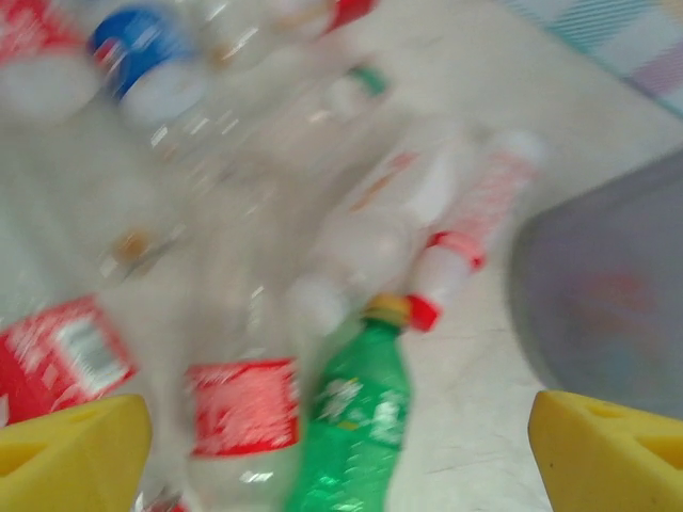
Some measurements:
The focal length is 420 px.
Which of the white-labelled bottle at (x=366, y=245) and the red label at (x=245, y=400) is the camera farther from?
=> the white-labelled bottle
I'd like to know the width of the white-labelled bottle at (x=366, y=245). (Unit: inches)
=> 2.4 in
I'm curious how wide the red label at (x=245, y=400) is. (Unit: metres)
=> 0.053 m
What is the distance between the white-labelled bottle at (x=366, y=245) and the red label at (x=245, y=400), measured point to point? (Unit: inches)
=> 4.6 in
